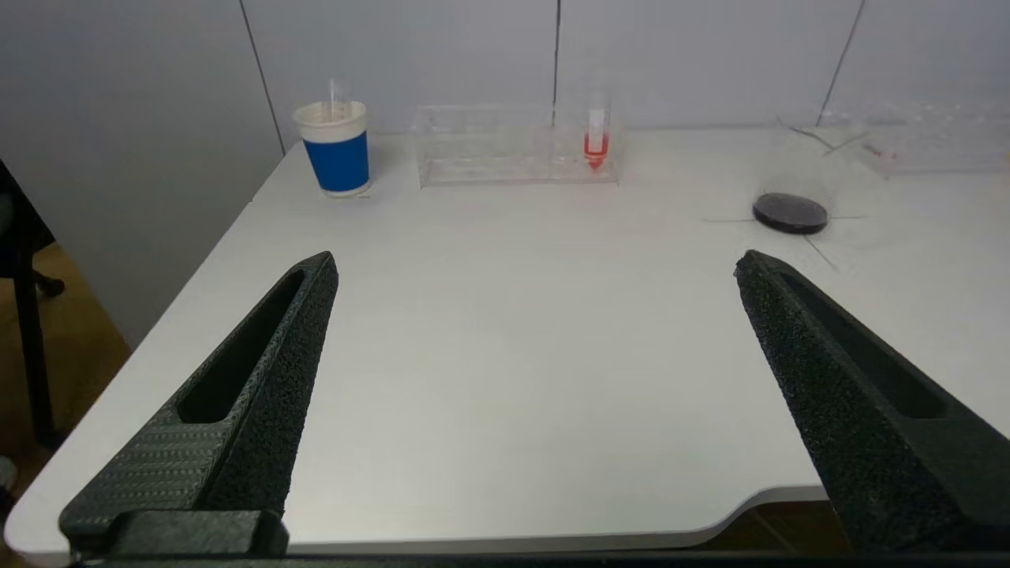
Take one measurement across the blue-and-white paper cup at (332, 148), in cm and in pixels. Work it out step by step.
True size ≈ 6.4 cm
Opposite edges: (307, 150), (366, 147)
Size in the image = √((366 - 307)² + (150 - 147)²) = 59 px
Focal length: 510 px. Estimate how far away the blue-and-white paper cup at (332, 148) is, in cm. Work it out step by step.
Depth = focal length · true size / size in the image = 510 · 6.4 / 59 = 55.3 cm
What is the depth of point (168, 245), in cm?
89.2
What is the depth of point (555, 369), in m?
0.38
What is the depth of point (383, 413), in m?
0.35
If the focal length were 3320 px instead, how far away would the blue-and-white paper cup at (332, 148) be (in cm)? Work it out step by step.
Depth = focal length · true size / size in the image = 3320 · 6.4 / 59 = 360.1 cm
